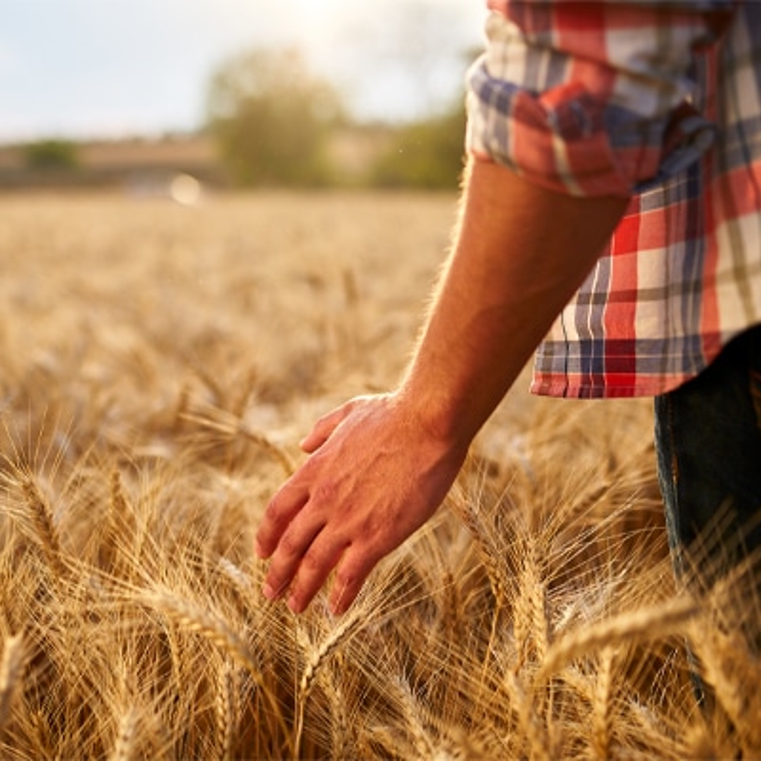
How much length does the wheat ear at (619, 632) have? Answer: around 3.7 inches
What does the wheat ear at (619, 632) measure across? Answer: around 0.5 inches
